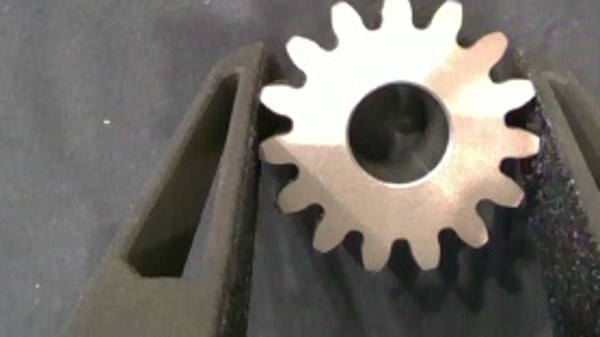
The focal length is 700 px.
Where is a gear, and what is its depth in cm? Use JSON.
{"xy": [402, 137], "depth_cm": 12.3}
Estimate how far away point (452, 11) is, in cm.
10.9
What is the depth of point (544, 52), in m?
0.129
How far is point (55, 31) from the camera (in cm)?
12.6
